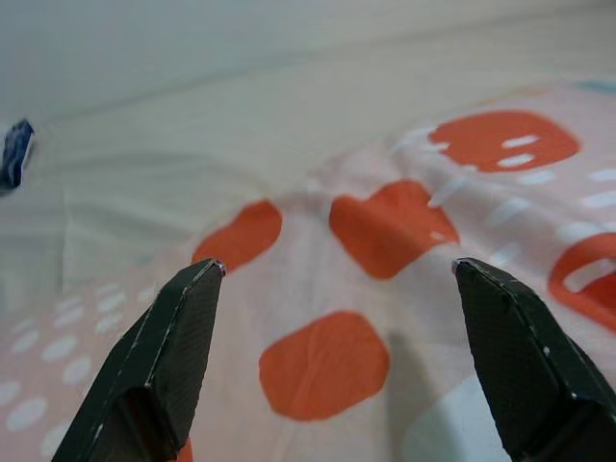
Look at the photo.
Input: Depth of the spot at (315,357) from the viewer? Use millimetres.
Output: 144 mm
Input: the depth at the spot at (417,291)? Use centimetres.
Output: 15.1 cm
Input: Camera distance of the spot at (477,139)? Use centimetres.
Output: 20.9 cm
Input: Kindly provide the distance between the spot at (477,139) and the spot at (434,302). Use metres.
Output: 0.107 m
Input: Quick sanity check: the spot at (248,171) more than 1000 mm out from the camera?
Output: no
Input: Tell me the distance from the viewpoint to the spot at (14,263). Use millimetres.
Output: 468 mm
